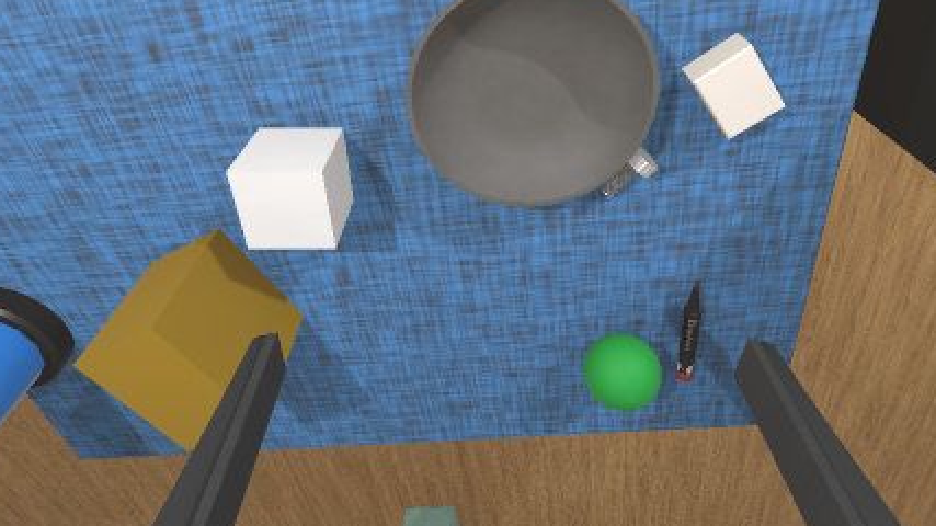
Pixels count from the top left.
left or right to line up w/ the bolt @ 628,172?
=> right
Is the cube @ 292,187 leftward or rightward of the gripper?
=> left
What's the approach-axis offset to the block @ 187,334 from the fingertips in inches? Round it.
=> 6
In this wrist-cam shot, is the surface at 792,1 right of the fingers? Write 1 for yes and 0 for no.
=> 1
